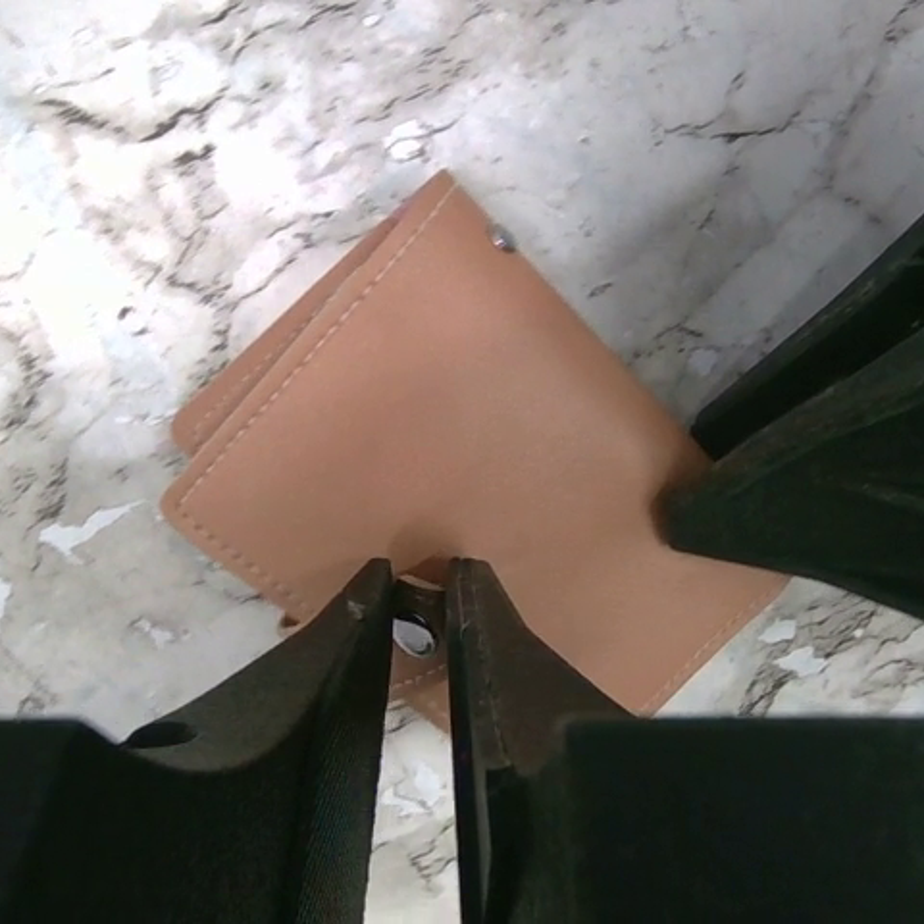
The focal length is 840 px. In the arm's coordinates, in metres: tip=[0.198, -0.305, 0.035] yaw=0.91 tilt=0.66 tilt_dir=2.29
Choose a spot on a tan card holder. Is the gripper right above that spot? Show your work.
Tan card holder: pixel (428, 428)
Spot straight below the gripper: (407, 534)
Offset right in the image ~ 0.003 m
Offset up in the image ~ 0.026 m
Image right, in the arm's axes = (cos(yaw), sin(yaw)) = (cos(0.91), sin(0.91)) = (0.614, 0.790)
Image up, in the arm's axes = (-sin(yaw), cos(yaw)) = (-0.790, 0.614)
Move = offset right * image right + offset up * image up = 0.003 * (0.614, 0.790) + 0.026 * (-0.790, 0.614) = (-0.019, 0.018) m
Goal = tip + move = (0.198, -0.305) + (-0.019, 0.018) = (0.179, -0.287) m
Length of the move = sqrt((-0.019)**2 + 0.018**2) = 0.026 m
Lined up (within 0.02 m)? 0.026 >= 0.02, so no
